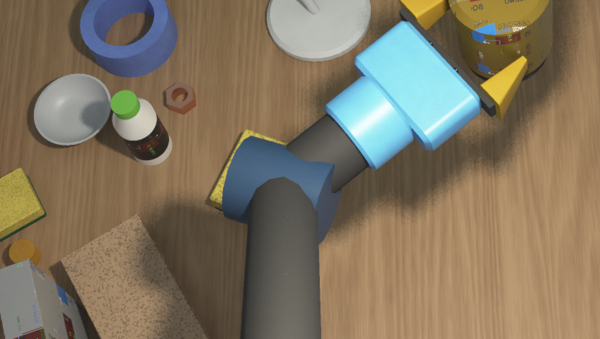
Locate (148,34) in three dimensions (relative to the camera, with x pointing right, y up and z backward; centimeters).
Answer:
(-18.1, 16.2, -133.3)

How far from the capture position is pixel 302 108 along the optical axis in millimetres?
1316

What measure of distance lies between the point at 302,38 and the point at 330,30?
0.034 m

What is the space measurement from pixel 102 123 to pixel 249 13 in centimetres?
23.0

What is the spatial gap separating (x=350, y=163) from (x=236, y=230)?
35.9 centimetres

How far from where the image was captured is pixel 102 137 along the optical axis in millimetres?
1341

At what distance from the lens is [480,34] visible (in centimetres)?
90.8

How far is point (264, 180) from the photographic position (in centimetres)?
92.0

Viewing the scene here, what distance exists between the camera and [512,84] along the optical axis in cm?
92.7

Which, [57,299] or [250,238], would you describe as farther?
[57,299]

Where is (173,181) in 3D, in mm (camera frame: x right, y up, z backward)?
(-148, -14, -1302)

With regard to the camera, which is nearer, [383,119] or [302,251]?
[302,251]

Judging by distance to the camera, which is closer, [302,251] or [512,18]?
[302,251]

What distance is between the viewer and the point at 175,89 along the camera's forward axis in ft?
4.373

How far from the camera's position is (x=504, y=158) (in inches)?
49.26

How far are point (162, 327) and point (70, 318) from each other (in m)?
0.098

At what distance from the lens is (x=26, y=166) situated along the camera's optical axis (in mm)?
1340
